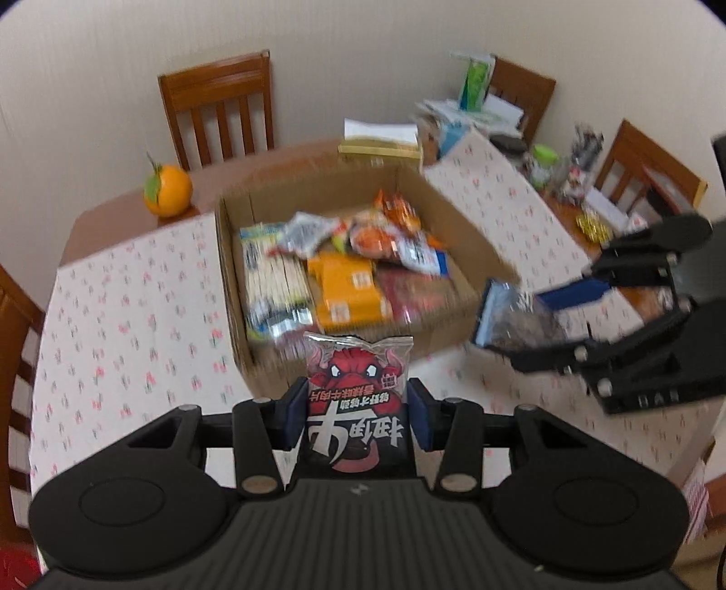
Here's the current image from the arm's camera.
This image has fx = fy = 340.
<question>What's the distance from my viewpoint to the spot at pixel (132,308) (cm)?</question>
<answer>34.2 centimeters</answer>
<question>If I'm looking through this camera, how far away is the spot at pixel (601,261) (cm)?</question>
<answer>17.7 centimeters</answer>
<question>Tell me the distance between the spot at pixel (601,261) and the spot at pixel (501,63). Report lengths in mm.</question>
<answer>1489 millimeters</answer>
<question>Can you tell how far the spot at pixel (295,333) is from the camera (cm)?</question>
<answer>28.6 centimeters</answer>
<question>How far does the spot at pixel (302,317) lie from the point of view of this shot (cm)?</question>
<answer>29.1 centimeters</answer>
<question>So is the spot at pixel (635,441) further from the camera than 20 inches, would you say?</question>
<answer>no</answer>
